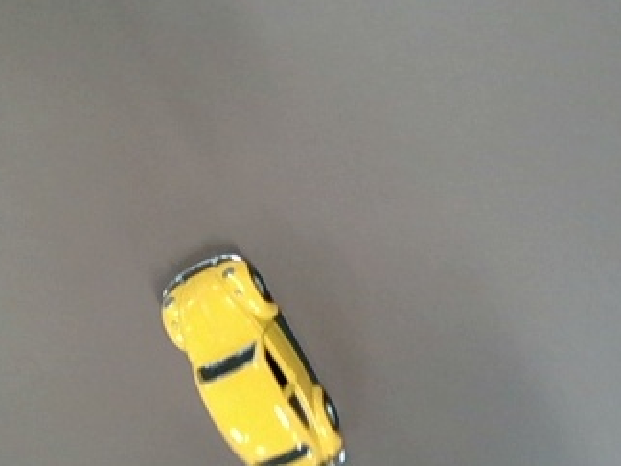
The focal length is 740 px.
Depth of pixel column 158, row 209 from the viewer? 32.9 centimeters
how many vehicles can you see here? just one
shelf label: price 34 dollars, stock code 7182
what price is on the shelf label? 34 dollars
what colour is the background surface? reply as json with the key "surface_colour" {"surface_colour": "grey"}
pixel column 543, row 52 vs pixel column 160, row 443, which is further away Pixel column 160, row 443
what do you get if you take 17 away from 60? taking 17 away from 60 leaves 43.
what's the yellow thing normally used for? it looks like a toy car, so it's for playing with or collecting.
